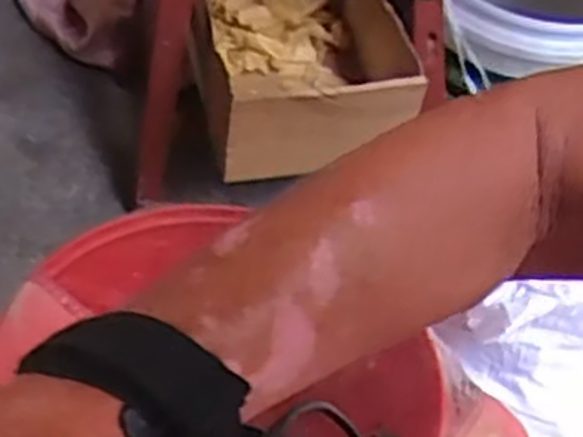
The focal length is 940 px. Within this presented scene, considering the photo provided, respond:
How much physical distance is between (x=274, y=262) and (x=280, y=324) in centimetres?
1.9

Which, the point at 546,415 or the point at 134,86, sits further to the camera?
the point at 134,86

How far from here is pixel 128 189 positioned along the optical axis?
3.952 feet

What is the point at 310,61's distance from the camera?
3.734ft

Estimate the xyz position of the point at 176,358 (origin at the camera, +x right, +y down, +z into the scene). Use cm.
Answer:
(-3.1, 3.8, 24.9)

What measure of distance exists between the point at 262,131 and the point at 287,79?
18.7 cm

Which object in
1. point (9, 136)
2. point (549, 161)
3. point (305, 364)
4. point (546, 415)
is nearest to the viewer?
point (305, 364)

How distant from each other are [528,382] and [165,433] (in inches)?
27.09

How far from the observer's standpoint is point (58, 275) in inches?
24.83

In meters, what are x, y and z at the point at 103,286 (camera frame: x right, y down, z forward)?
(-0.128, 0.046, 0.631)

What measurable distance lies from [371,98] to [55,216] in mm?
412

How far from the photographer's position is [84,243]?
2.141 feet

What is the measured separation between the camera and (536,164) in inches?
12.83

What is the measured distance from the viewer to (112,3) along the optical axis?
4.020ft

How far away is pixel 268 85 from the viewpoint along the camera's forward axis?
112.5 cm

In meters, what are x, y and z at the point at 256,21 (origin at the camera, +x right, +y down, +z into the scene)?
(-0.043, -0.229, 1.133)

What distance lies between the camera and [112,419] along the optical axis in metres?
0.24

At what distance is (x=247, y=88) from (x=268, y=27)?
0.250 ft

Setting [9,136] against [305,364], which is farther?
[9,136]

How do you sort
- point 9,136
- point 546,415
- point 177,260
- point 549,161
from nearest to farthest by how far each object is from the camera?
point 549,161, point 177,260, point 546,415, point 9,136

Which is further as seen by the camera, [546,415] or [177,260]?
[546,415]

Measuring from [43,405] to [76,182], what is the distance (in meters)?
0.94

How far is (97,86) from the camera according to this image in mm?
1277
